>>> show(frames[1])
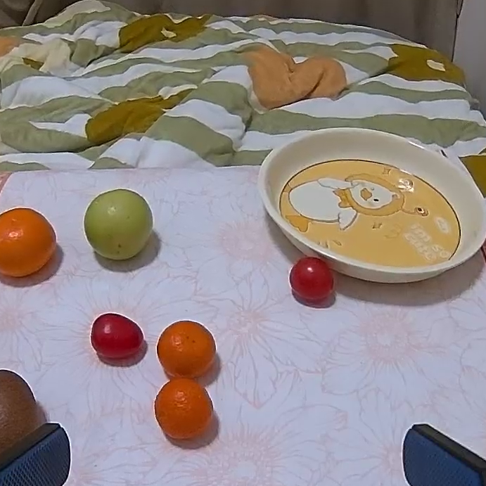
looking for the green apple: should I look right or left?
Left

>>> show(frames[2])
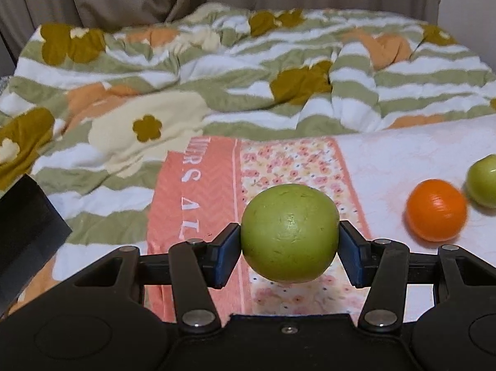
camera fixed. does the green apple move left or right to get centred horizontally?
Left

